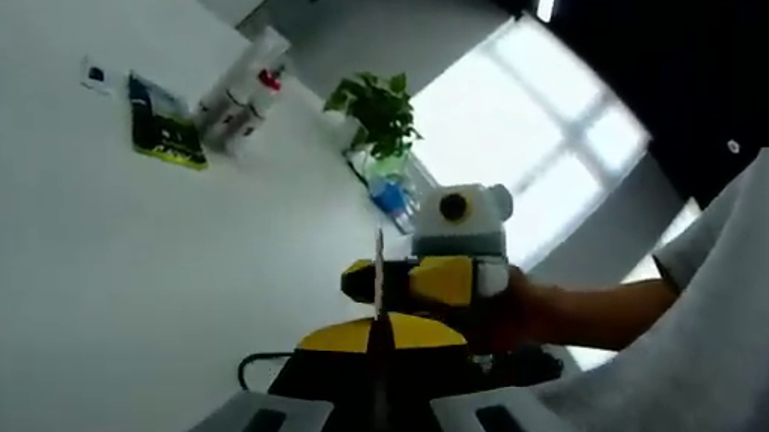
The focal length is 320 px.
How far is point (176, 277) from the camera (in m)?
0.224
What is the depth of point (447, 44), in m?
2.647
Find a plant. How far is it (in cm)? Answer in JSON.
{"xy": [376, 101], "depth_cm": 116.9}
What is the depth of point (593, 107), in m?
2.147
